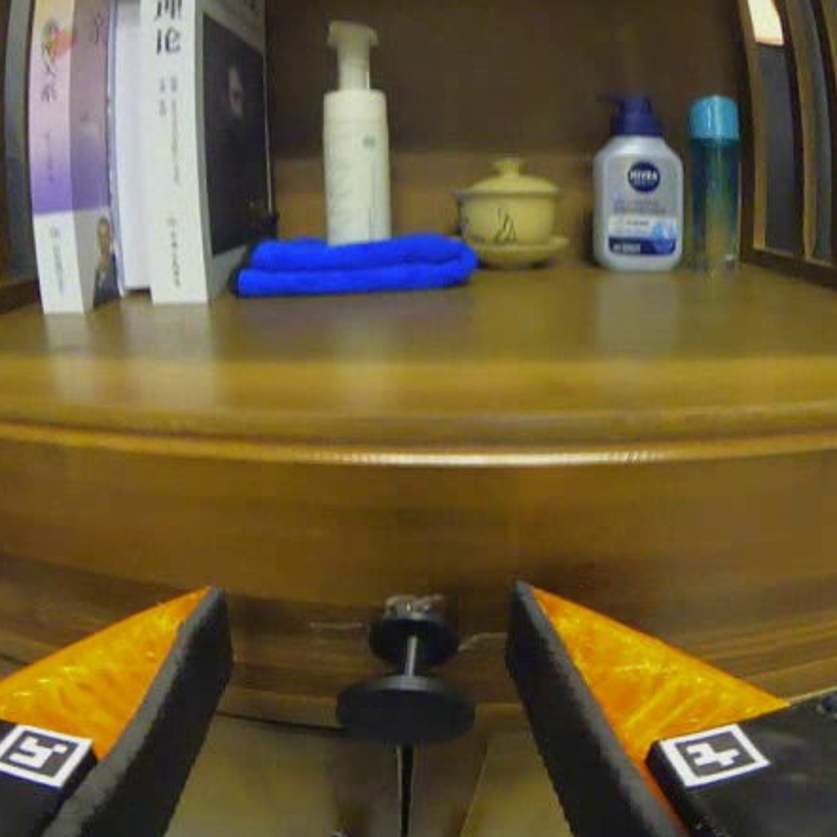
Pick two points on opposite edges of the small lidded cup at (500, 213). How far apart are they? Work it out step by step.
Real size ≈ 6.9 cm
Opposite edges: (457, 213), (559, 213)
Size in the image = 559 − 457 = 102 px
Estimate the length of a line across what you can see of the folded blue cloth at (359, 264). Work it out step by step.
Real size ≈ 13.4 cm
Opposite edges: (238, 271), (477, 259)
Size in the image = √((477 − 238)² + (271 − 259)²) = 239 px
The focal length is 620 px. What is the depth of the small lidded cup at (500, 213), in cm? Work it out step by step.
Distance from the camera = focal length × real size ÷ size in the image = 620 × 6.9 ÷ 102 = 41.9 cm
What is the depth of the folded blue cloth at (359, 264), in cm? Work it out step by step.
Distance from the camera = focal length × real size ÷ size in the image = 620 × 13.4 ÷ 239 = 34.8 cm
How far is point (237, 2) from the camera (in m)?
0.347
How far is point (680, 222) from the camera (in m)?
0.386
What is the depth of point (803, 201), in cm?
35.0
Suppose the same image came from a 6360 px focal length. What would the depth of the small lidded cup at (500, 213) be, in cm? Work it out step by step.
Distance from the camera = focal length × real size ÷ size in the image = 6360 × 6.9 ÷ 102 = 430.2 cm
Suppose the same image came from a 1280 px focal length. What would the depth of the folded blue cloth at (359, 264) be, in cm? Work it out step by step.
Distance from the camera = focal length × real size ÷ size in the image = 1280 × 13.4 ÷ 239 = 71.8 cm
